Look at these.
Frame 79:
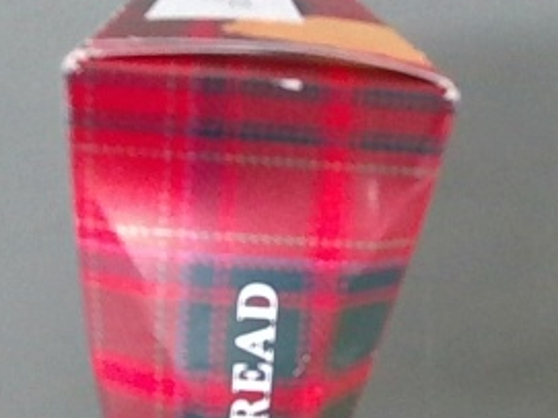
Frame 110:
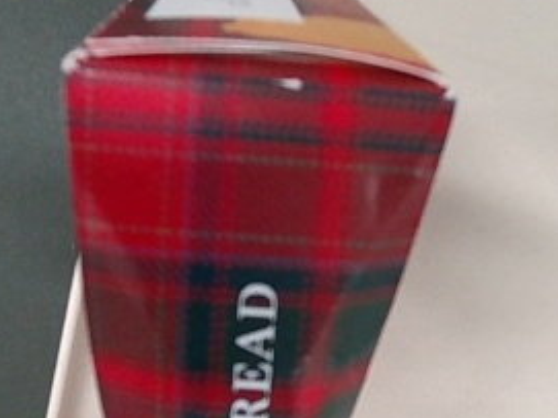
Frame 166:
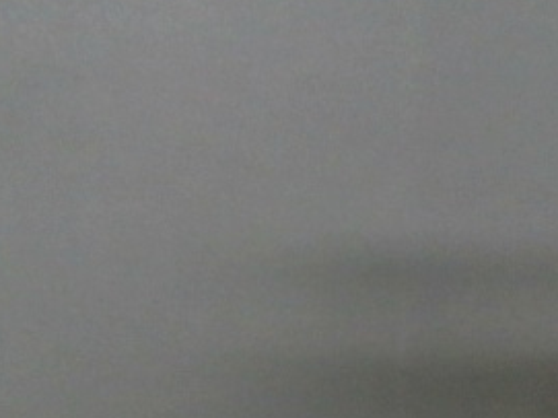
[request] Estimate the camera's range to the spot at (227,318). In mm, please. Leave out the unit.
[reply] 585
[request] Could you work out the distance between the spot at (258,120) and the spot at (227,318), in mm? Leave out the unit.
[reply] 146
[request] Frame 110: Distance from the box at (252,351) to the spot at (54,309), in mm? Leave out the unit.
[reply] 167
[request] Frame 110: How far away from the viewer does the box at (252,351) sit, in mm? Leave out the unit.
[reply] 83
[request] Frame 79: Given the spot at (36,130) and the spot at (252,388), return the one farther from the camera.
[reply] spot at (36,130)
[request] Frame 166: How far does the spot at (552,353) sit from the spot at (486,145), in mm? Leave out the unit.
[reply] 166
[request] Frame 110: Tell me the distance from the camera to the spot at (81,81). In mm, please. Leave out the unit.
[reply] 78
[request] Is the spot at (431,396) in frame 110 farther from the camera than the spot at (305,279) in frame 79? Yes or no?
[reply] Yes
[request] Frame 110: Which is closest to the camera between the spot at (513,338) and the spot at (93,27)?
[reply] spot at (93,27)
